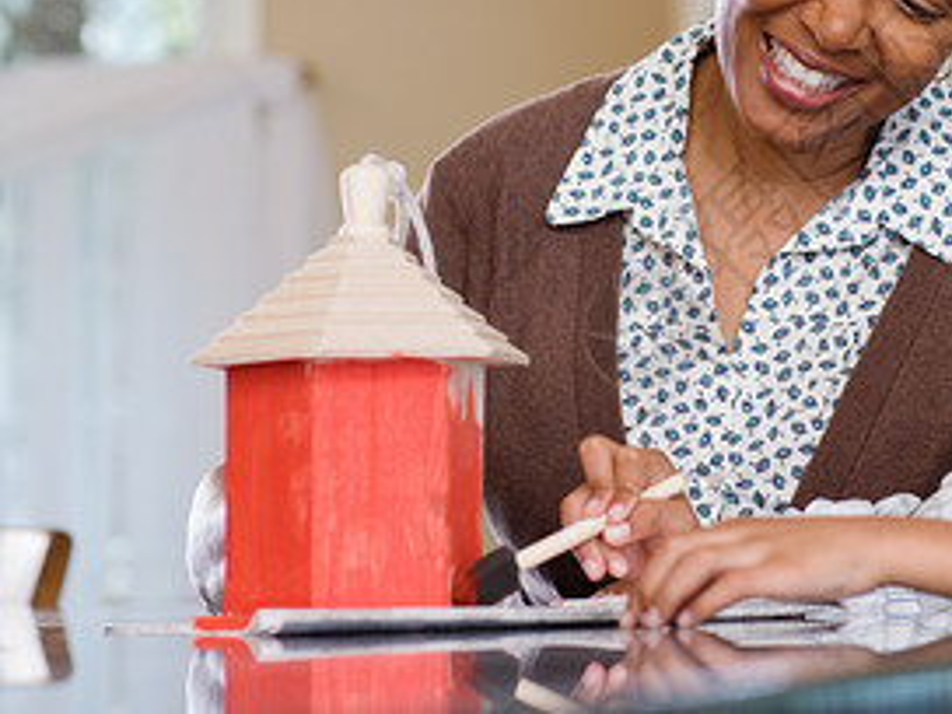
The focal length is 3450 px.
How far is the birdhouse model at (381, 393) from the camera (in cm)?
145.1
